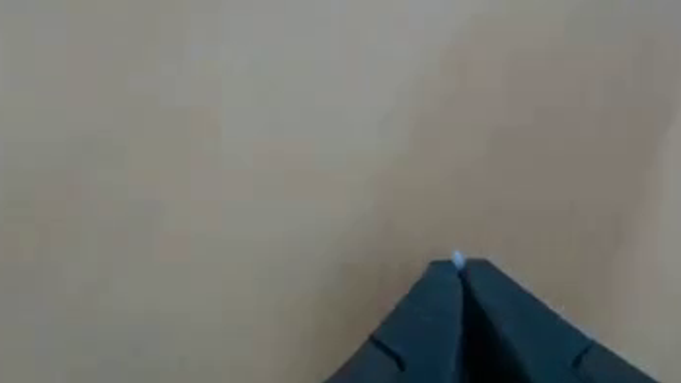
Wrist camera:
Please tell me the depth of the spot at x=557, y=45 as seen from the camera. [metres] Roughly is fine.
Maybe 0.12m.
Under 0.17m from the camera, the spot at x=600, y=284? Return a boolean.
True
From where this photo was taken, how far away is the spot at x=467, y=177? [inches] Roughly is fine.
The camera is 5in from the spot at x=467, y=177.
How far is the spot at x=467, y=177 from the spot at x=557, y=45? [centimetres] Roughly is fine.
The distance is about 3cm.
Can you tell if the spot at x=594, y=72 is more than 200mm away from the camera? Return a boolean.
False
